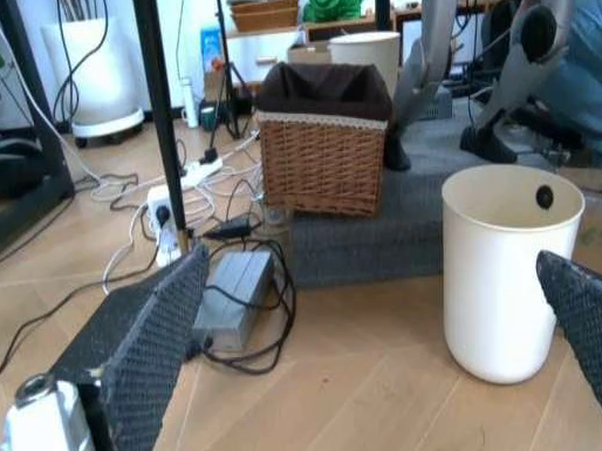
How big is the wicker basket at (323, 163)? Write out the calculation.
True span: about 29.2 cm
Endpoints: (262, 158), (381, 169)
Span in pixels = sqrt((381 - 262)^2 + (169 - 158)^2) = 120 px
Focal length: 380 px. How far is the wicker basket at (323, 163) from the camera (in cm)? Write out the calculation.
Distance = focal length * true span / span in pixels = 380 * 29.2 / 120 = 92.5 cm
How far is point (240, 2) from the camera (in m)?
2.132
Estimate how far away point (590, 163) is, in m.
1.231
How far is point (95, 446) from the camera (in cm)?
7.1
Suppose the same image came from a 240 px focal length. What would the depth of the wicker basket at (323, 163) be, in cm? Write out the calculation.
Distance = focal length * true span / span in pixels = 240 * 29.2 / 120 = 58.4 cm
